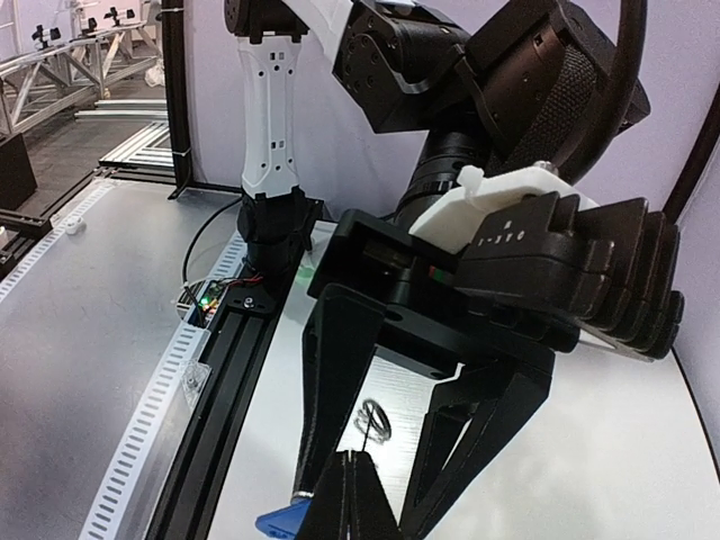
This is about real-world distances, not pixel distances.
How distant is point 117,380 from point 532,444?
1.682ft

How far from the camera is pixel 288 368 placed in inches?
17.94

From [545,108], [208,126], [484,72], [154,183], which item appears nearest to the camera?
[545,108]

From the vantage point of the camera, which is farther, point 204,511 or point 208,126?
point 208,126

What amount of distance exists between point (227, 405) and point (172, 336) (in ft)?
0.42

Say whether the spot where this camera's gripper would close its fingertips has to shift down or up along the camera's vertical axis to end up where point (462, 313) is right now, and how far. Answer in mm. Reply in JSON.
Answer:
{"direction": "up", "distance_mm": 38}

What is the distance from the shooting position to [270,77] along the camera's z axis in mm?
375

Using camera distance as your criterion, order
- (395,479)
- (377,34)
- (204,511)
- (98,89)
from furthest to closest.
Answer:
(98,89) > (395,479) > (204,511) > (377,34)

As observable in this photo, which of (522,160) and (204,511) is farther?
(204,511)

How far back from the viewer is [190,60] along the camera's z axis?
0.58 metres

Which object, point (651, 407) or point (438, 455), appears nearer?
point (438, 455)

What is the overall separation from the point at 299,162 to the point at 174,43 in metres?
0.32

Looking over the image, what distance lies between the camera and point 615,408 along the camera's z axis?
1.457ft

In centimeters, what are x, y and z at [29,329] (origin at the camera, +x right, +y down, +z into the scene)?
(-46.5, 8.4, 42.1)

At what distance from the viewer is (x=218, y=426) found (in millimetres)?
384

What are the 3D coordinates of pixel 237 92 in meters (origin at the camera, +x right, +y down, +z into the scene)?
(-0.198, -0.313, 0.610)

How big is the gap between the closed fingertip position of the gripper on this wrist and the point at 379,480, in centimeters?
1.9

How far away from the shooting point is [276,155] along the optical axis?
1.404 ft

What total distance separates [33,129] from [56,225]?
3707 millimetres

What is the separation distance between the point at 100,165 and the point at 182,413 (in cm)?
71.6

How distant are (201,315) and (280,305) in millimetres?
112

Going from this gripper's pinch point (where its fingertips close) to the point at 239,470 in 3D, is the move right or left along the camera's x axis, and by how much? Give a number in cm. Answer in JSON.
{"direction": "left", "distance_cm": 11.5}

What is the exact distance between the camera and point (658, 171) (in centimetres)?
58.5

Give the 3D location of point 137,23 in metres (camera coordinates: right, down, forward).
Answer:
(-2.594, -3.025, 3.537)

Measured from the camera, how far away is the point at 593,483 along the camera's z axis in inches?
14.15

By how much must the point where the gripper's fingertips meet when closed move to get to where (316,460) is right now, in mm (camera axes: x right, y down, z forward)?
(-11, 10, 22)

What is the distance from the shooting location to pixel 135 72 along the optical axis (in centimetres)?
355.3
